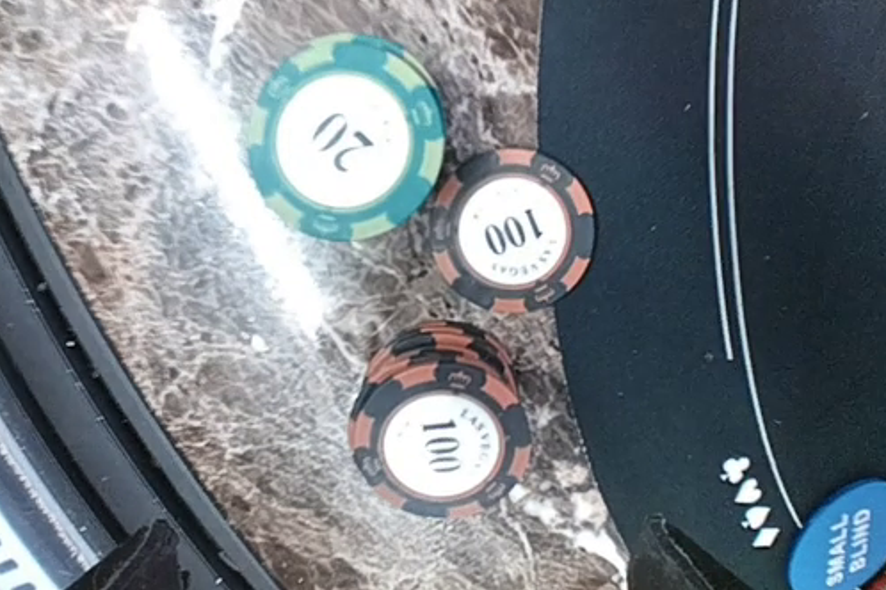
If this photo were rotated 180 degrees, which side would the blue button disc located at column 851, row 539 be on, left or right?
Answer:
left
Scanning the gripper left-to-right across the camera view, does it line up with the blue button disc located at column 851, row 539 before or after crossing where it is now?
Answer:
after
